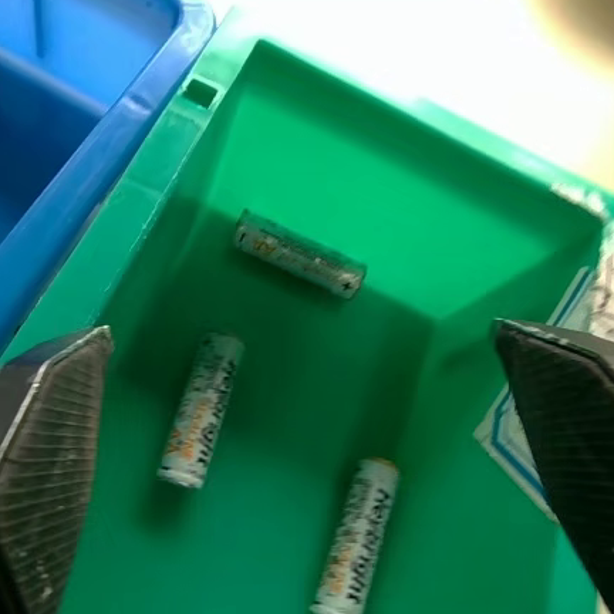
[request] So the gripper opens to 3 centimeters. Is the battery too wide for it? Reply YES or NO.
[reply] NO.
[request] which way must the battery travel sideways to end up centred in the photo?
[reply] Right.
